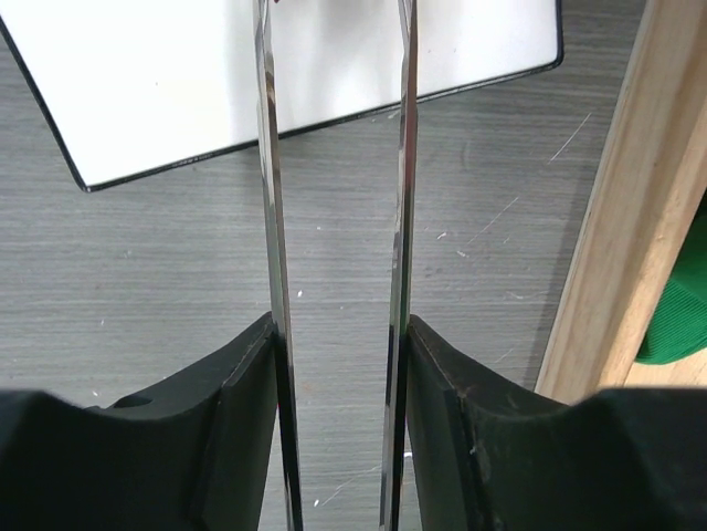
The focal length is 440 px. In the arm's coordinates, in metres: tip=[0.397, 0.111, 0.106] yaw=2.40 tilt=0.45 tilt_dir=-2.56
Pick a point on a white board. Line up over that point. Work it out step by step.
White board: at (144, 83)
Going straight down, the gripper lands at: (323, 231)
Offset right in the image ≈ -0.072 m
Offset up in the image ≈ 0.075 m
Image right, in the arm's axes = (cos(yaw), sin(yaw)) = (cos(2.40), sin(2.40)) = (-0.737, 0.675)
Image up, in the arm's axes = (-sin(yaw), cos(yaw)) = (-0.675, -0.737)
Move = offset right × image right + offset up × image up = -0.072 × (-0.737, 0.675) + 0.075 × (-0.675, -0.737) = (0.002, -0.104) m
New position = tip + move = (0.397, 0.111) + (0.002, -0.104) = (0.399, 0.007) m
Distance to move = √(0.002² + (-0.104)²) = 0.104 m
Lined up before the move (within 0.02 m)? 0.104 ≥ 0.02, so no
